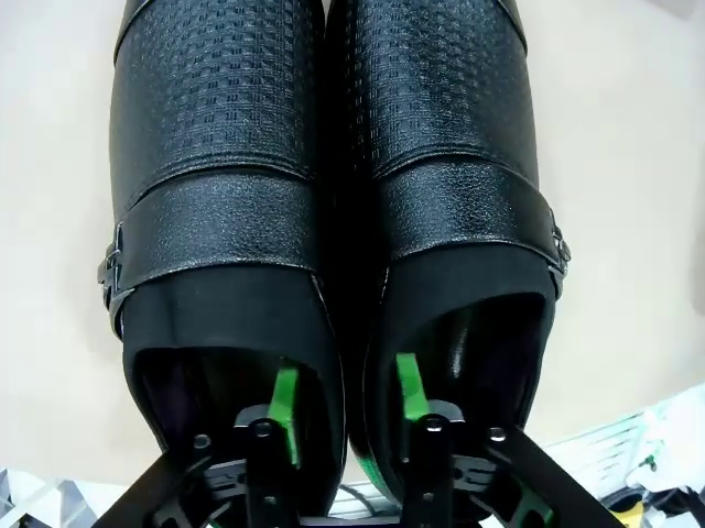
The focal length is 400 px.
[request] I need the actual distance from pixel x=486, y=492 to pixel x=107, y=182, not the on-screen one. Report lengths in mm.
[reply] 192
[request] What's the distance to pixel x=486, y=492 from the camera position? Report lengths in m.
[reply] 0.092
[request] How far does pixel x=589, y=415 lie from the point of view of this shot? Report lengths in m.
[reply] 0.265
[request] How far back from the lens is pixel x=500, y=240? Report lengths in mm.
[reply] 99
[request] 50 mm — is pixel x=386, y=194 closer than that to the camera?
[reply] no
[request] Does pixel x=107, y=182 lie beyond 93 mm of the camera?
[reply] yes
